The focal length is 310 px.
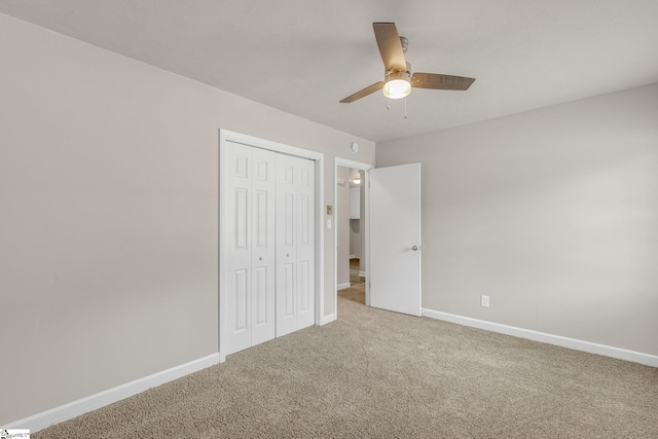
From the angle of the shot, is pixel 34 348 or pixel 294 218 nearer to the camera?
pixel 34 348

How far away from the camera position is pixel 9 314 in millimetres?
1822

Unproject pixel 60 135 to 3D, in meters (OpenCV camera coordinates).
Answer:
(-1.76, -0.55, 2.00)

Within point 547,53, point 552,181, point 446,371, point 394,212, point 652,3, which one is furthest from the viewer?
point 394,212

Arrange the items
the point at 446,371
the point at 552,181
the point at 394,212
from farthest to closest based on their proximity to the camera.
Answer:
the point at 394,212, the point at 552,181, the point at 446,371

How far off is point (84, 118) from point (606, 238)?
4553 mm

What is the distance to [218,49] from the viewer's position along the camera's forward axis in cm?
217

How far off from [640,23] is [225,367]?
391 cm

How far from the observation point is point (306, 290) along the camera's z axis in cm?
381

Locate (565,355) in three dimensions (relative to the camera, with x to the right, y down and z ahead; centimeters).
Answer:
(233, 134, 301)

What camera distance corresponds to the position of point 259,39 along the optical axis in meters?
2.05

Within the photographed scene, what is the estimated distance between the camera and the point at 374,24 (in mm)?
1479

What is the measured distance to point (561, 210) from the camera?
10.5 ft

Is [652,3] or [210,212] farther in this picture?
[210,212]

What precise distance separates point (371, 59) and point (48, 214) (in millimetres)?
2434

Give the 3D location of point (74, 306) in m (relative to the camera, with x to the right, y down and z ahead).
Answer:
(-1.71, 0.59, 2.05)

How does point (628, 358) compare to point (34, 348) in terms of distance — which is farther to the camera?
point (628, 358)

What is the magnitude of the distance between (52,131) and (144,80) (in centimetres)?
73

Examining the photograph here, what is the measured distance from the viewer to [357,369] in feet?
8.91

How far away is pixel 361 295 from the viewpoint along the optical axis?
17.5 feet

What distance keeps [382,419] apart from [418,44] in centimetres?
254

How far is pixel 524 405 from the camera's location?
219 cm

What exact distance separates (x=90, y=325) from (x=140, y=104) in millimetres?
1646
